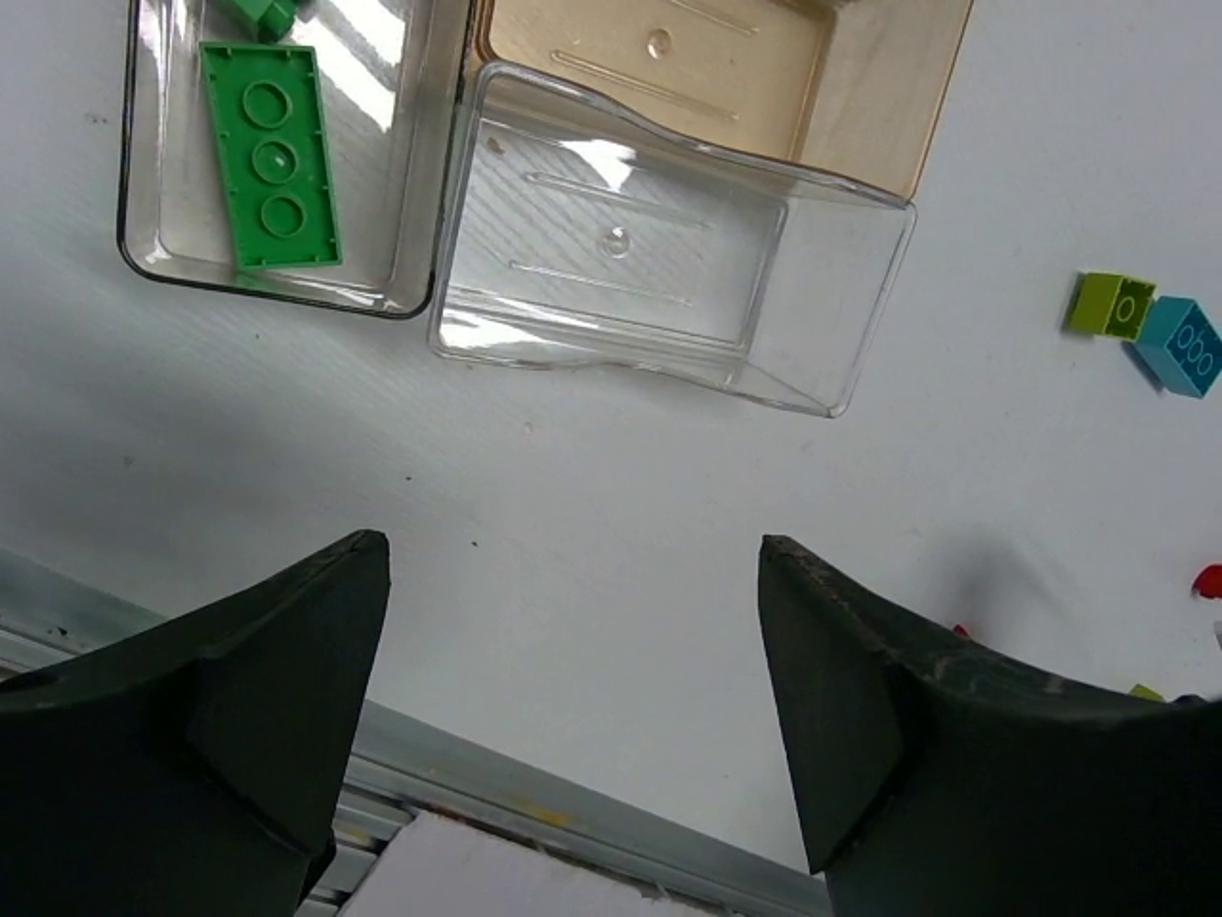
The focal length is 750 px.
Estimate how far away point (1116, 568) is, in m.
0.509
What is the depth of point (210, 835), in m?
0.083
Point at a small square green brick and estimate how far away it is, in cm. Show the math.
Location: (1114, 304)
Edge pixels: (1075, 297), (1145, 314)
Size in pixels = √((1145 - 1075)² + (314 - 297)²) = 72 px
Real size ≈ 4.0 cm
Distance = focal length · real size / size in pixels = 750 · 4.0 / 72 = 41.7 cm
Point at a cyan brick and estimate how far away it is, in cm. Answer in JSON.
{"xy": [1177, 344], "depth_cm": 42.4}
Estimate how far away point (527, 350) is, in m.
0.293
